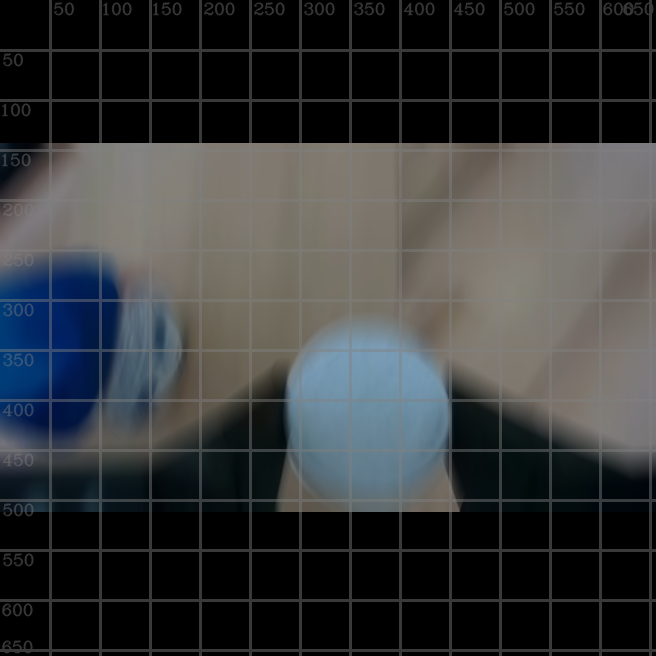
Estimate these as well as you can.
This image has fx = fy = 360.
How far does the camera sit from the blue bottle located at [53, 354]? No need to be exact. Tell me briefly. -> Maybe 12 cm.
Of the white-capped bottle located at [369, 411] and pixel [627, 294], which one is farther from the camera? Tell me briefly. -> I think pixel [627, 294].
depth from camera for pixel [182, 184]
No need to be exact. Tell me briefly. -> I'd estimate 22 cm.
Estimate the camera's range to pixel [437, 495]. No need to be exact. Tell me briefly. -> Pixel [437, 495] sits about 23 cm away.
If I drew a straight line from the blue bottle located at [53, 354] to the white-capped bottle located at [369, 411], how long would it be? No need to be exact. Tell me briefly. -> I'd say 10 cm.
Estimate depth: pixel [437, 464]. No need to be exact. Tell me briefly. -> Maybe 9 cm.
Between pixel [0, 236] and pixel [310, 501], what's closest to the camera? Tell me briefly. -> Should be pixel [310, 501].
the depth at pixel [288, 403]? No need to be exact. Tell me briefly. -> It's roughly 9 cm from the lens.
